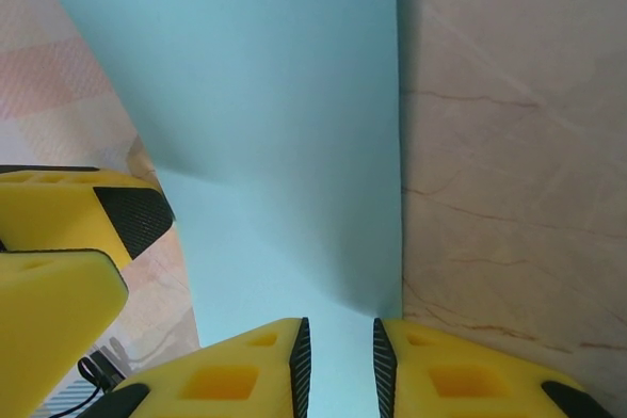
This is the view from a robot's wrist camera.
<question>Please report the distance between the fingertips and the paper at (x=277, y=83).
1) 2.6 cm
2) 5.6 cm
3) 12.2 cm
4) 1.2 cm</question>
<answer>2</answer>
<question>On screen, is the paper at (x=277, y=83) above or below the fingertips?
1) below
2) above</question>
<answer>2</answer>
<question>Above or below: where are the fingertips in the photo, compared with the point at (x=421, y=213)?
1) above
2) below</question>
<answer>2</answer>
